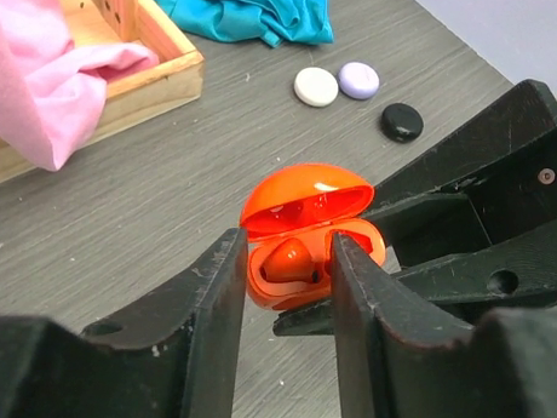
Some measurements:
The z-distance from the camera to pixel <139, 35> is 48.1 cm.
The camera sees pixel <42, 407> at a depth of 4.2 cm.
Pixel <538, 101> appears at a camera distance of 15.8 cm.
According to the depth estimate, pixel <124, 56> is 42.4 cm from the camera.
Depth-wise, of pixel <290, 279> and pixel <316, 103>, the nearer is pixel <290, 279>.
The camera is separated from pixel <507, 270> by 15.5 cm.
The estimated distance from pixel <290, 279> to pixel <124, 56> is 34.4 cm.
